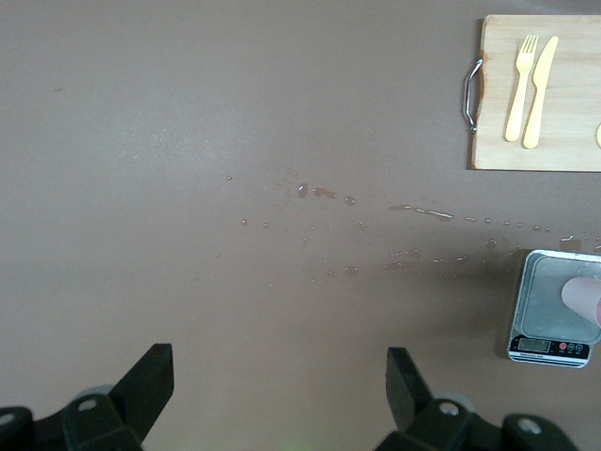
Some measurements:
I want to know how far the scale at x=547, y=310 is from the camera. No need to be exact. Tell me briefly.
Close to 606 mm.
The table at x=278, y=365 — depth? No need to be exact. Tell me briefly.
About 669 mm from the camera.
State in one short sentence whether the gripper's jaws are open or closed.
The gripper's jaws are open.
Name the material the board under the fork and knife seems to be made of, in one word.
Wood
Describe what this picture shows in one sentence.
A robot gripper faces a greyish surface with drops of liquid on it, a wooden board holding a yellow fork and knife, and a digital scale with a pink cup on top.
